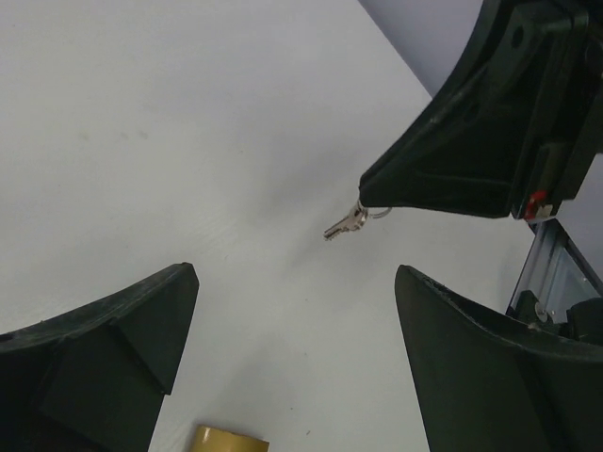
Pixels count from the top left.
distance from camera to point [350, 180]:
17.6 in.
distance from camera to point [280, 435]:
11.6 in.
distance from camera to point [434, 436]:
4.0 in.
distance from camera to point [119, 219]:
11.4 in.
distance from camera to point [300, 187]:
15.8 in.
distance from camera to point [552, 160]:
6.3 in.
